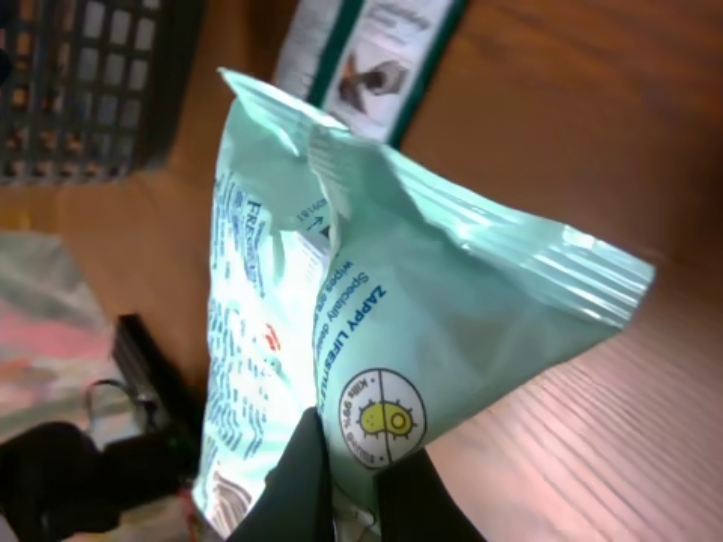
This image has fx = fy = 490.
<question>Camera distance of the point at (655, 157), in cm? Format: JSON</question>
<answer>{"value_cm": 20.8}</answer>
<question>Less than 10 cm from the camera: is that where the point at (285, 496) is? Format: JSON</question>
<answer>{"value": true}</answer>
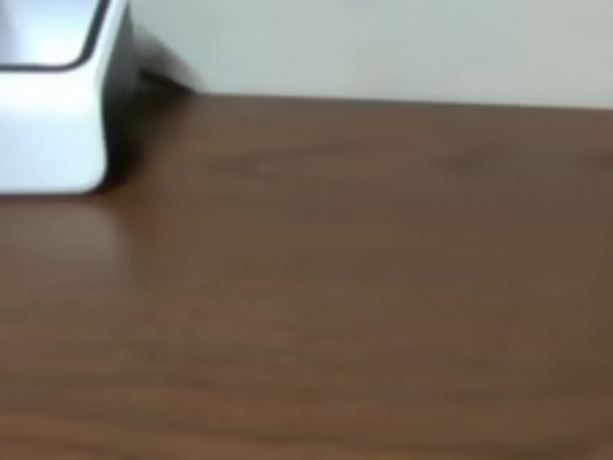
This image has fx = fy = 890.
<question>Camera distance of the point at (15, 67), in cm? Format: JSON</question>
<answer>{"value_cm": 50.7}</answer>
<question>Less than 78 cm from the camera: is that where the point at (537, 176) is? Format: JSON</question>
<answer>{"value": true}</answer>
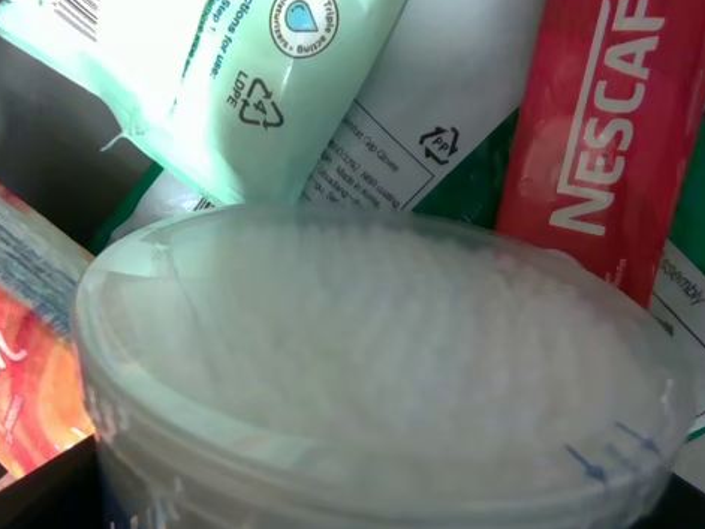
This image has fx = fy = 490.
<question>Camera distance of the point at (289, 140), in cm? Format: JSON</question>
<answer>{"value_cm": 9.4}</answer>
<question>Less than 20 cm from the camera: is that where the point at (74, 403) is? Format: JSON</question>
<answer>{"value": true}</answer>
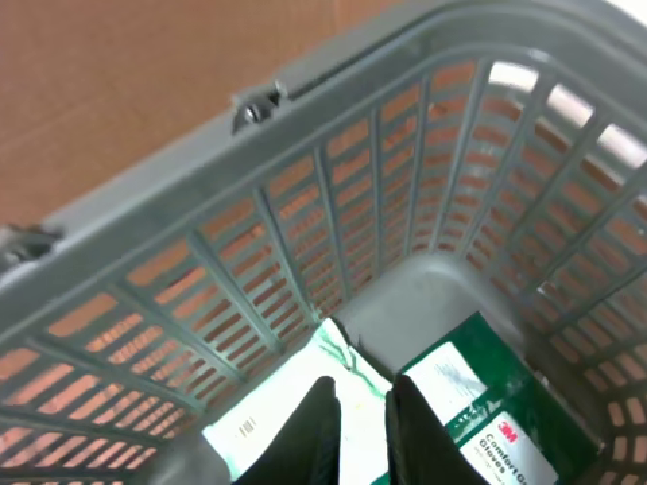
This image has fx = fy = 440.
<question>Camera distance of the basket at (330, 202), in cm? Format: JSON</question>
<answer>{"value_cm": 25.1}</answer>
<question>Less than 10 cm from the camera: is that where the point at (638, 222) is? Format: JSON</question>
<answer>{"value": false}</answer>
